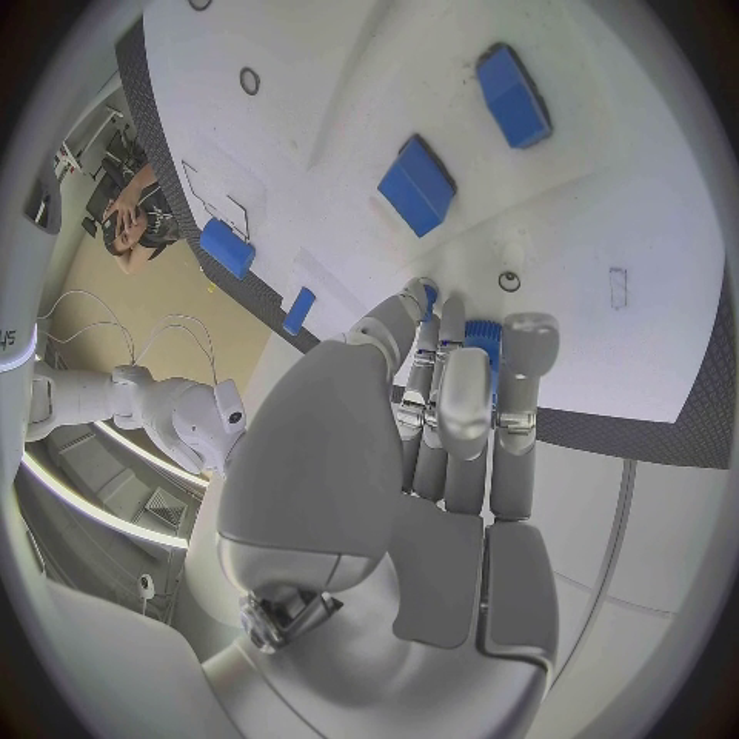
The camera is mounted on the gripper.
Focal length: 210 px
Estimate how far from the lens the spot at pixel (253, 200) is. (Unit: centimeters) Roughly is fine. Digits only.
11
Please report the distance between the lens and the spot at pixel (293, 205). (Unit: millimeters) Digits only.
117
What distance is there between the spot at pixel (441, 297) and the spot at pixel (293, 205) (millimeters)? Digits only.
109
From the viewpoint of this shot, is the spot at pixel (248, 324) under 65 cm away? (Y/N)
N
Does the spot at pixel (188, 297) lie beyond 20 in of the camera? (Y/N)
Y
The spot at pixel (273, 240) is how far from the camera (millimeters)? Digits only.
168
